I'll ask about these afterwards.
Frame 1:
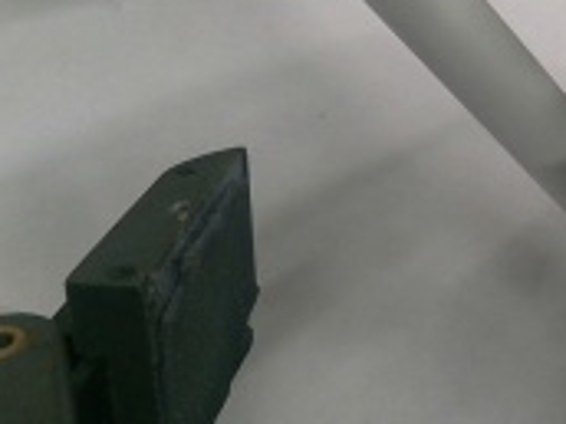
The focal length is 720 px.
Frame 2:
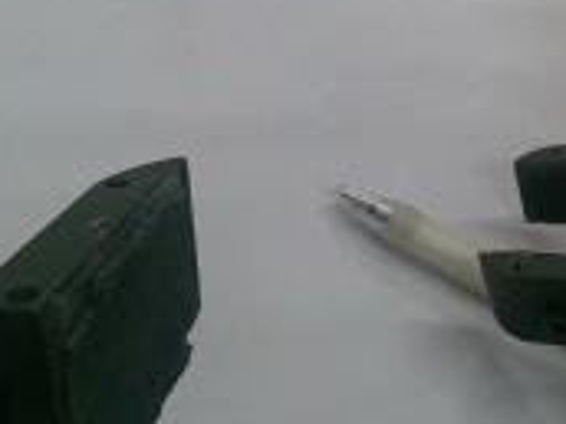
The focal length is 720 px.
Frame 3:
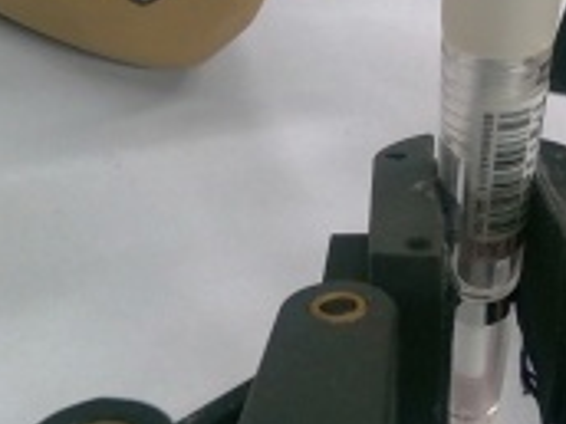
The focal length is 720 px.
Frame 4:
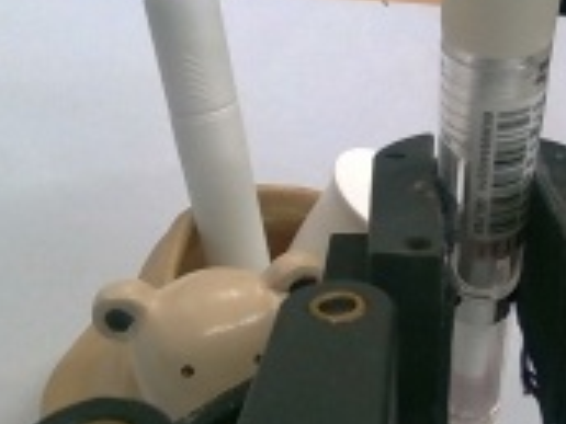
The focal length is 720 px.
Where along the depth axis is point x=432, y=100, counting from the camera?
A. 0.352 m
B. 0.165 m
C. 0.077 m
A
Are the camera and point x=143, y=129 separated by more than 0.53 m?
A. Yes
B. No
B
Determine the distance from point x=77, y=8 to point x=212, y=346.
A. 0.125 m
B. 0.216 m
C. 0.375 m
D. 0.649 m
B
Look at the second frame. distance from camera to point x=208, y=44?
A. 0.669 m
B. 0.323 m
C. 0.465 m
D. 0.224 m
D
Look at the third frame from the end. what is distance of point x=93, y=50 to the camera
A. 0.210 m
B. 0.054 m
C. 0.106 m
A
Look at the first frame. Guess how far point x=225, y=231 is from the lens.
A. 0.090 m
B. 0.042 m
A
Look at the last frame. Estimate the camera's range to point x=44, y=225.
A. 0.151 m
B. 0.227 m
B
